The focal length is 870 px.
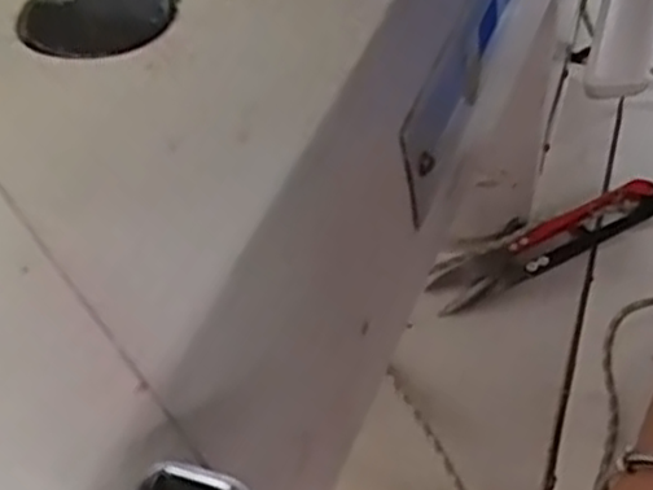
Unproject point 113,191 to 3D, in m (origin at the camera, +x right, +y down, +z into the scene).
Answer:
(-0.025, -0.006, 0.101)

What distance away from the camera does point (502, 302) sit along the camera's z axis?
35.8 centimetres

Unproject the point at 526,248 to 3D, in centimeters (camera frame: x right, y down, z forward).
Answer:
(8.6, 0.1, 37.0)

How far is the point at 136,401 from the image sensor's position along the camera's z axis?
9.0 centimetres

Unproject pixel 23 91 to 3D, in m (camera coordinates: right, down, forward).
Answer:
(-0.038, -0.019, 0.110)

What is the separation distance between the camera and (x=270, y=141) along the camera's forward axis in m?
0.112

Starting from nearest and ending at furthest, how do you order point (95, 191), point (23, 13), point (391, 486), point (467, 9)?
1. point (95, 191)
2. point (23, 13)
3. point (467, 9)
4. point (391, 486)

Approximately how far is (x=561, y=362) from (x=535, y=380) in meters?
0.013

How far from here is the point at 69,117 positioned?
10.8 centimetres

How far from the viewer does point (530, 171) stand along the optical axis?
35.2 cm

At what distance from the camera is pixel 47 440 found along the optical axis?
0.085 metres

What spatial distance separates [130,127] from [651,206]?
0.304 m

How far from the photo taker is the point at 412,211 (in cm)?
15.1

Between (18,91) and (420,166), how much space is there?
0.224 feet

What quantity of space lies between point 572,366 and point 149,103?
26.5cm

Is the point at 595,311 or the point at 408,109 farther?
the point at 595,311

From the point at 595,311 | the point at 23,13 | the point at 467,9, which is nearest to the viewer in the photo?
the point at 23,13

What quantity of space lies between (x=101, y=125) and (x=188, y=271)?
23mm

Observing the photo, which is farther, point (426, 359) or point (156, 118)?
point (426, 359)

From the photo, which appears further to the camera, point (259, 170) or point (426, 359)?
point (426, 359)

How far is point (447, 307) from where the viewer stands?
1.175 ft

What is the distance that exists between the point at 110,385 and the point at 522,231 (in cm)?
29.6

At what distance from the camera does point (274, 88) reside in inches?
4.62
